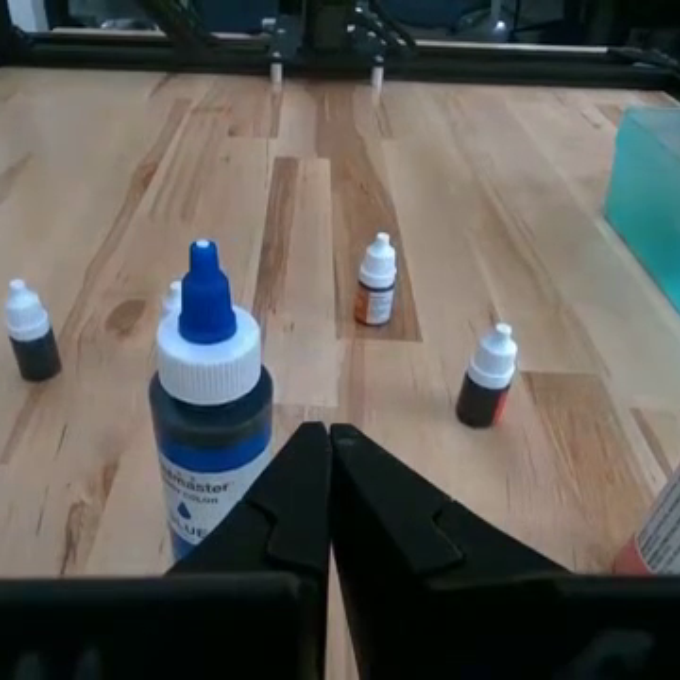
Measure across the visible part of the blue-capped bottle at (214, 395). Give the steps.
Physical size: about 3.2 cm
Edge pixels: (152, 405), (270, 387)
Size in pixels = sqrt((270 - 152)^2 + (405 - 387)^2) = 119 px
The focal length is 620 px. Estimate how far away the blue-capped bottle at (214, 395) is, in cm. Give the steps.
Distance = focal length * physical size / size in pixels = 620 * 3.2 / 119 = 16.7 cm
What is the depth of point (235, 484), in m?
0.172
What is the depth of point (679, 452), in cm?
25.8
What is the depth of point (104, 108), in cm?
57.7
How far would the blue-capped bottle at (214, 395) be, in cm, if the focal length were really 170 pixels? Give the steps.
Distance = focal length * physical size / size in pixels = 170 * 3.2 / 119 = 4.6 cm
